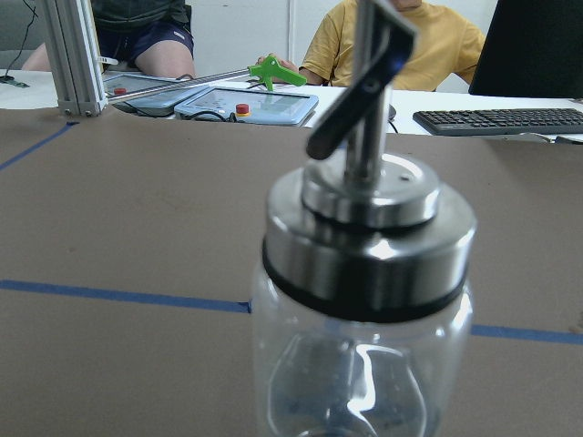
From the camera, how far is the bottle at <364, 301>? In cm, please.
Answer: ~9.0 cm
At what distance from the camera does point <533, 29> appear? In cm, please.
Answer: ~64.1 cm
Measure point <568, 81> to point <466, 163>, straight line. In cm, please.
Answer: ~31.9 cm
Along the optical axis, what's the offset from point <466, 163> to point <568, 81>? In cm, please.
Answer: ~15.1 cm
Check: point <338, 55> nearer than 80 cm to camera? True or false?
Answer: False
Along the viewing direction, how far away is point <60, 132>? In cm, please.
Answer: ~60.2 cm
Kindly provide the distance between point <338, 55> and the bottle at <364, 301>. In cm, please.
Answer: ~143.7 cm
